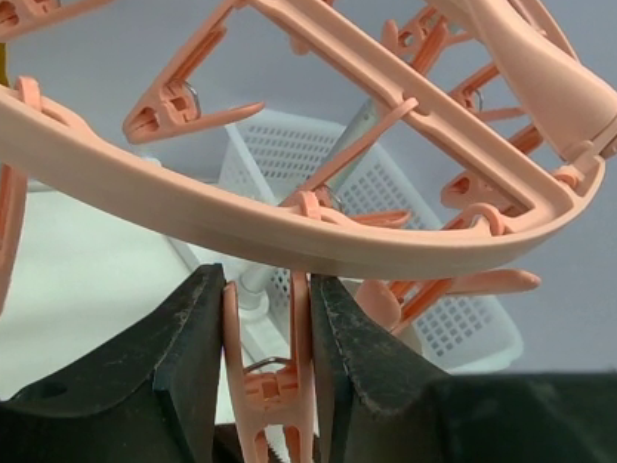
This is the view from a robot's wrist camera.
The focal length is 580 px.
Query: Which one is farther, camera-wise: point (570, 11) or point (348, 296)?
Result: Point (570, 11) is more distant.
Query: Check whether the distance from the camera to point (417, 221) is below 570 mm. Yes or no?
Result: No.
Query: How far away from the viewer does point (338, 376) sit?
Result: 82 mm or so.
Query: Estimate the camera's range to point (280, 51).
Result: 602 mm from the camera.
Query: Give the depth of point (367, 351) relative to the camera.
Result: 91 mm or so.
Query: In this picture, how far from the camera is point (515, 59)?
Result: Looks like 168 mm.
